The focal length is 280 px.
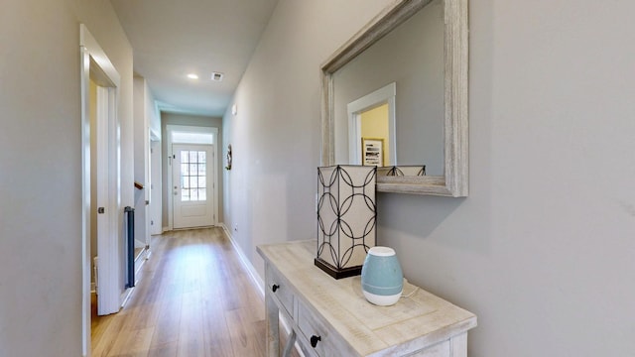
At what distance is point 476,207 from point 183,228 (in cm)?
676

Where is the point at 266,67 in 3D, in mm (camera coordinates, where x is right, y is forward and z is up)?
(-516, 2816, 1116)

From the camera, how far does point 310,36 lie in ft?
5.81

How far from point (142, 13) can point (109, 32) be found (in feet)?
1.21

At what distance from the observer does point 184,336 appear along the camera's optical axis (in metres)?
2.11

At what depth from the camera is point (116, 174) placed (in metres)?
2.38

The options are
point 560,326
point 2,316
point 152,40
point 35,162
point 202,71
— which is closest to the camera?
point 560,326

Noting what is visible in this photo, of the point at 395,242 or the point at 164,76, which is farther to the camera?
the point at 164,76

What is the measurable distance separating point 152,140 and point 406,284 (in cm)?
591

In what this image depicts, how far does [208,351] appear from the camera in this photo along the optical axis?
194 cm

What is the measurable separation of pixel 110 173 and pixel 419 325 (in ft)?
8.73

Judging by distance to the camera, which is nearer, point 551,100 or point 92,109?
point 551,100

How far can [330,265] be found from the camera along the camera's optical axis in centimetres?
99

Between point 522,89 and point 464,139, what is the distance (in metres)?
0.16

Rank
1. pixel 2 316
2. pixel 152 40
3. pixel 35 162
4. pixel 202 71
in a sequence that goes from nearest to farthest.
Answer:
pixel 2 316
pixel 35 162
pixel 152 40
pixel 202 71

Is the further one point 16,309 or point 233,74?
point 233,74

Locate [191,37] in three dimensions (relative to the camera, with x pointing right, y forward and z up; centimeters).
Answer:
(-132, 295, 149)

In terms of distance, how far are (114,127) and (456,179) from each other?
8.83 feet

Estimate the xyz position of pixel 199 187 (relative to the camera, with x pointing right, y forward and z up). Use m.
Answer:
(-2.80, 6.64, -0.22)

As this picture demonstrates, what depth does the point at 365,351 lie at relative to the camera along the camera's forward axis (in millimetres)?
560

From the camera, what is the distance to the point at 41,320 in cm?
121

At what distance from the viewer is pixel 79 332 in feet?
5.32

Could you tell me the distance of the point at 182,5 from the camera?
240 cm
